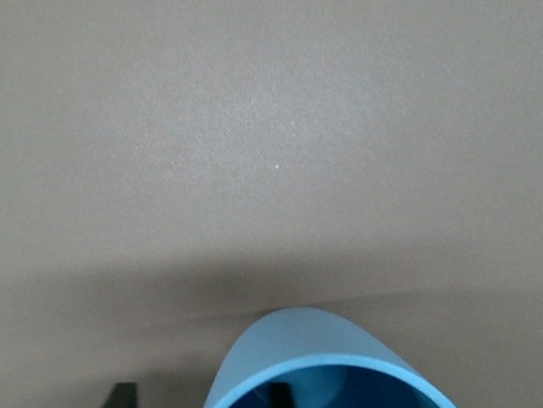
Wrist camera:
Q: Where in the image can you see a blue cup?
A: (x=326, y=341)
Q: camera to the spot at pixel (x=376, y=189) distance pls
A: approximately 8.1 inches
